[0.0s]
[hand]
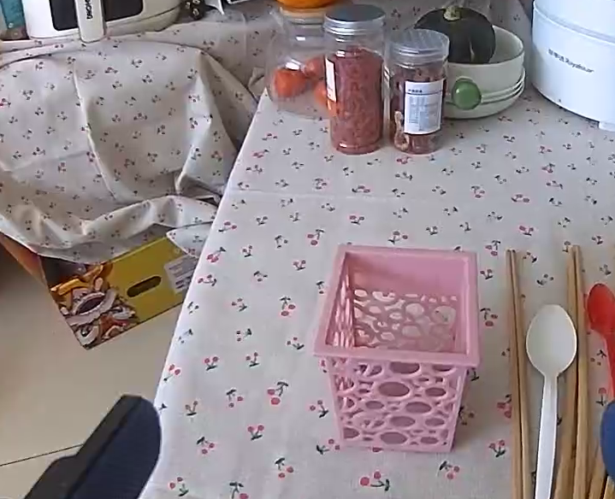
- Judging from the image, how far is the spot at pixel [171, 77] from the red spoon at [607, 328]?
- Around 567 millimeters.
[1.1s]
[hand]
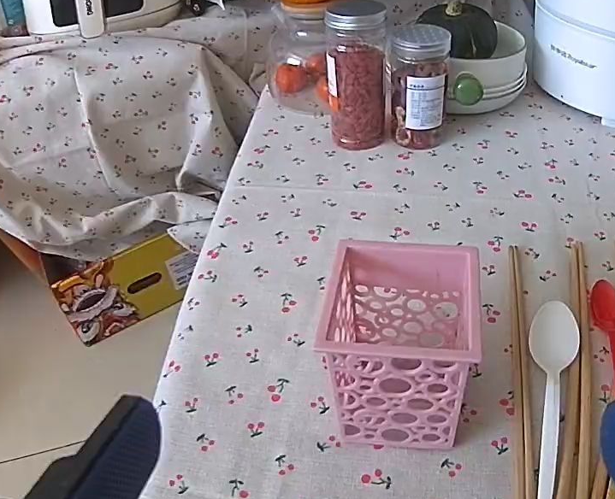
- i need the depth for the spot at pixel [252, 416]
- Around 320 millimeters.
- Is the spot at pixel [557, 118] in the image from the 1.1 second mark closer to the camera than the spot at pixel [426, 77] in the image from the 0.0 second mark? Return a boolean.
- False
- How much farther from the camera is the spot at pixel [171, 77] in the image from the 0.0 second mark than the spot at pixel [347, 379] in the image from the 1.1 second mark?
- 378 millimeters.
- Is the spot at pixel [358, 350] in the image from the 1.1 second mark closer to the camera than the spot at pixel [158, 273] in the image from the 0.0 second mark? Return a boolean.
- True
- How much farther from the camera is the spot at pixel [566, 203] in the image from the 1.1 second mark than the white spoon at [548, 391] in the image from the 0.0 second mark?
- 138 millimeters.
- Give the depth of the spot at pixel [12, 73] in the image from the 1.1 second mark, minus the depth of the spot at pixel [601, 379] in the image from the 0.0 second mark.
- 292 millimeters.
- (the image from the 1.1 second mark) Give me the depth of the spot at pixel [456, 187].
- Around 471 millimeters.
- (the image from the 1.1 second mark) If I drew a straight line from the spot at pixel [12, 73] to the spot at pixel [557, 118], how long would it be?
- Around 696 millimeters.
